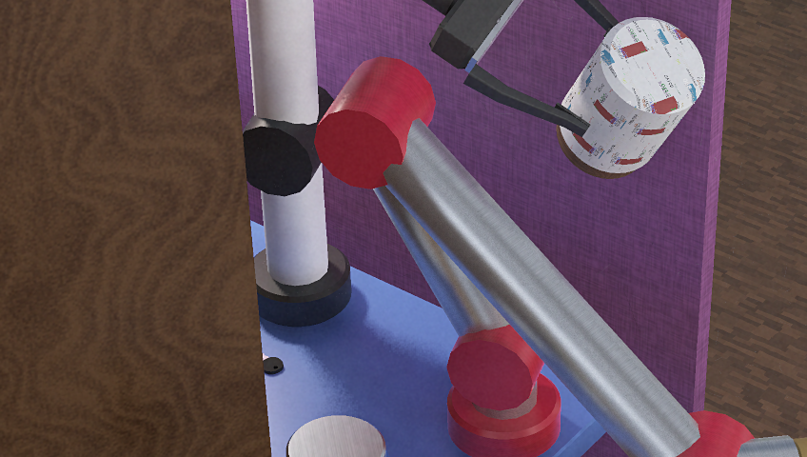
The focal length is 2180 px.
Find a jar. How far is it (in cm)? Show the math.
Position in the image: (631, 96)
Edges: (585, 66), (671, 130)
Size in the image = √((671 − 585)² + (130 − 66)²) = 107 px
Real size ≈ 8.6 cm
Distance = focal length × real size ÷ size in the image = 2180 × 8.6 ÷ 107 = 175.2 cm
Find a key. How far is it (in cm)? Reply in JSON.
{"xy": [272, 365], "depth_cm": 192.7}
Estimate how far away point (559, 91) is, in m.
1.909
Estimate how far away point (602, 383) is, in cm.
162.8
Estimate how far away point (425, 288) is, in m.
2.162
